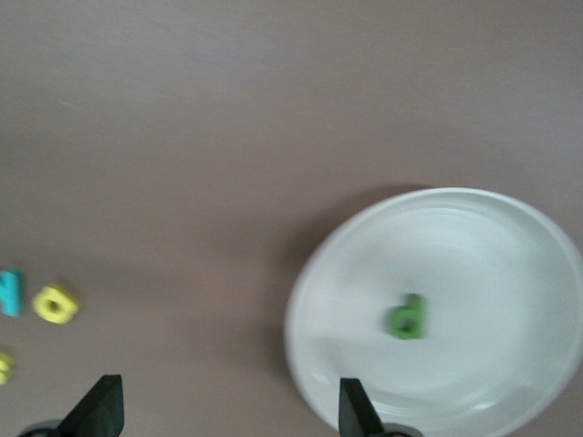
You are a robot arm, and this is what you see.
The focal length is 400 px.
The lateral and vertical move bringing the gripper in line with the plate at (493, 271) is 17.5 centimetres to the right and 2.9 centimetres up.
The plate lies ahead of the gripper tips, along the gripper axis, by 11.0 centimetres.
